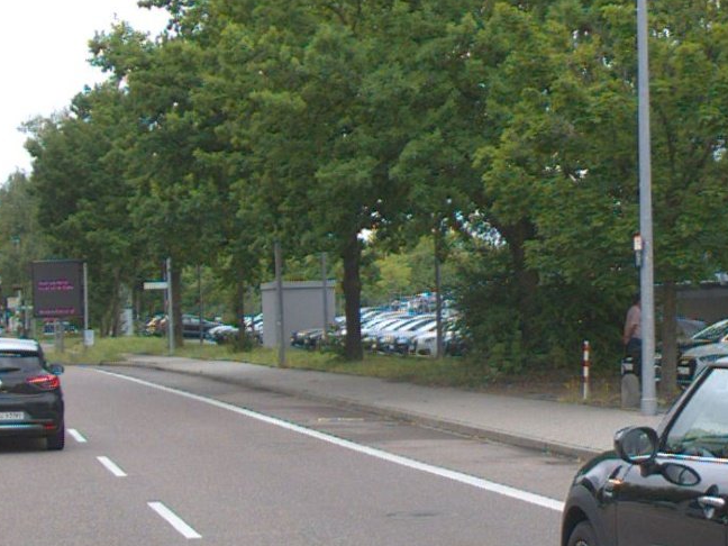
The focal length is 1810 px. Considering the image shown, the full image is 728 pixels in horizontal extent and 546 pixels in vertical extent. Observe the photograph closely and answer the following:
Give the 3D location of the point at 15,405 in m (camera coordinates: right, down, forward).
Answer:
(-4.31, 1.56, 22.60)

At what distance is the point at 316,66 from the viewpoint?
3334cm

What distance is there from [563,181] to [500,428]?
8373mm

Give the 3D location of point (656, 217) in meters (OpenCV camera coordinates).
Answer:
(4.74, -0.86, 29.22)

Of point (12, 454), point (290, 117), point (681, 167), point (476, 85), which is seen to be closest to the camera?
point (12, 454)

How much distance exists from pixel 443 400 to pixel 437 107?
25.2ft

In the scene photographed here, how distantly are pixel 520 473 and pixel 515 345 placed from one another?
17.6 meters

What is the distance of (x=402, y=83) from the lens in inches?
1278

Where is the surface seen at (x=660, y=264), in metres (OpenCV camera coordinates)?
(4.44, -0.11, 27.10)

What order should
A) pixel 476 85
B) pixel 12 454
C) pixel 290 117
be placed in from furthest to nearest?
pixel 290 117 > pixel 476 85 > pixel 12 454

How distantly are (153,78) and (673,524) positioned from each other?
40907 millimetres

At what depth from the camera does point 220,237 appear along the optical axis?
66.8 m

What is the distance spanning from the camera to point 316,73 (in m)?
33.4

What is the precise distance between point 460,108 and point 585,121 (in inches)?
332

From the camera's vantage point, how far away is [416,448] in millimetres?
23429

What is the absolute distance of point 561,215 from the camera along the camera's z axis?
27961 millimetres

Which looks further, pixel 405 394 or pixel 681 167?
pixel 405 394

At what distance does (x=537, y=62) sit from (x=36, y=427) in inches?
377

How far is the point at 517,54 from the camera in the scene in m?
32.8

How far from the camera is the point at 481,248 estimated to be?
38561 millimetres

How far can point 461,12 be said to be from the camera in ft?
111
